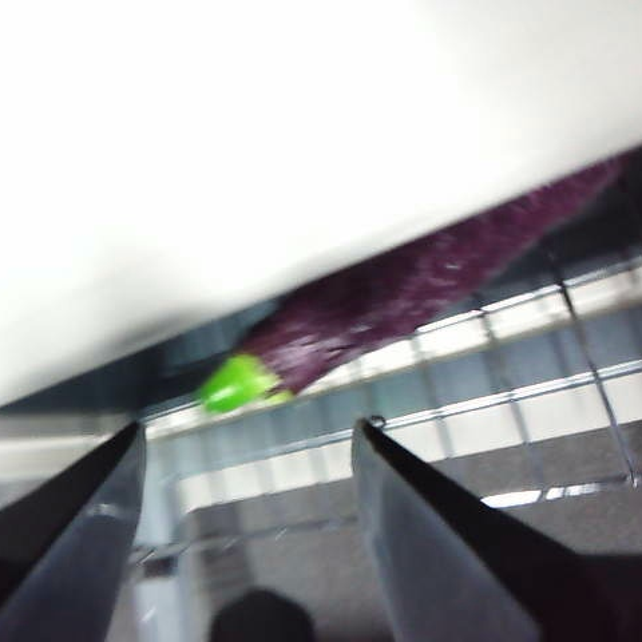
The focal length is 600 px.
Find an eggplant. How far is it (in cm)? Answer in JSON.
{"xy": [417, 288], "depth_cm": 16.8}
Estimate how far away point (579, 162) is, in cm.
6.7
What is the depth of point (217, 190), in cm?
8.2
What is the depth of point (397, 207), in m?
0.074
